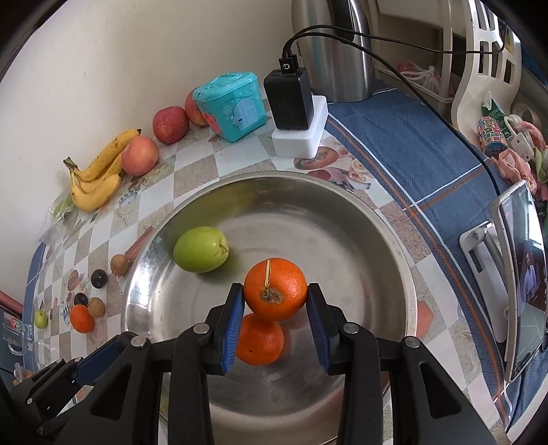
depth order pixel (310,278) vs pixel (225,339) - farther - pixel (310,278)
camera-to-pixel (104,322) distance - 186 mm
depth reading for pixel (186,149) - 305 mm
proximity winner pixel (309,273) vs pixel (399,152) - pixel (309,273)
viewer distance to pixel (222,266) - 185 mm
est. distance pixel (399,152) to pixel (104,322) - 421 mm
